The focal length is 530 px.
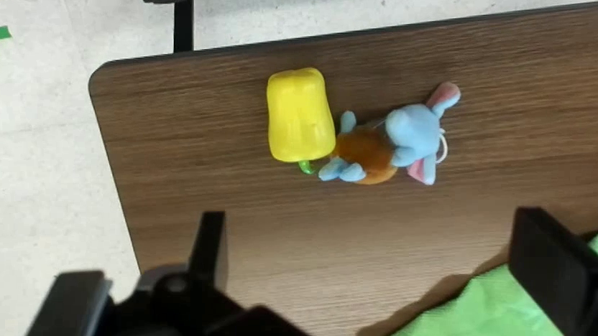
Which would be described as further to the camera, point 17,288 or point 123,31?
point 17,288

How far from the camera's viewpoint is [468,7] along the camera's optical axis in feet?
3.190

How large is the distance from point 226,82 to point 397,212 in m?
0.162

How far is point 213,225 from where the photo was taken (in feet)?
0.463

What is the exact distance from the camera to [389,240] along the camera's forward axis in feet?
1.371

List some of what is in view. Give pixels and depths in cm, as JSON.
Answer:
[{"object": "pepper", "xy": [300, 118], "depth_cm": 29.5}]

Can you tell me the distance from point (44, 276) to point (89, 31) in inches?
24.54

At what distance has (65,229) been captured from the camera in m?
1.198

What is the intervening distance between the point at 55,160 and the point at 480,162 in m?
0.983

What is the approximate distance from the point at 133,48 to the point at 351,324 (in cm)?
76.8

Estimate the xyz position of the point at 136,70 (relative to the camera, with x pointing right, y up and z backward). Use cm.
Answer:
(-11.0, 6.7, -35.5)

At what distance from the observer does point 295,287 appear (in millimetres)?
441

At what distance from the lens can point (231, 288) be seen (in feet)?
1.445

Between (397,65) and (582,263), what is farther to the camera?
(397,65)

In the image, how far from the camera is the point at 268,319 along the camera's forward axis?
94 mm

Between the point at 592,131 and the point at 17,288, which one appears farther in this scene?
the point at 17,288

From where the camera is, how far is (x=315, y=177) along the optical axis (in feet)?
1.283

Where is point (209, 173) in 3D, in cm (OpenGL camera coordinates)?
(-6.6, -0.4, -38.8)
